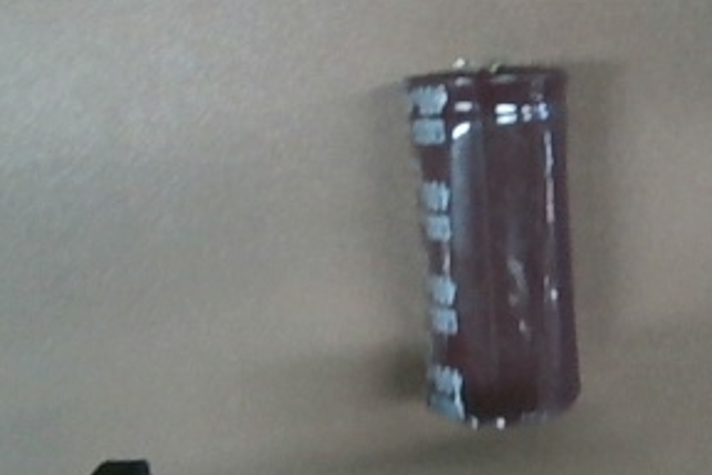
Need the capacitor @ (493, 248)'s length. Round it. 6 cm
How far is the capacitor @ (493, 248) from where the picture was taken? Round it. 16 cm
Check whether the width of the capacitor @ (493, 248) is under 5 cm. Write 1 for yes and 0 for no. 1
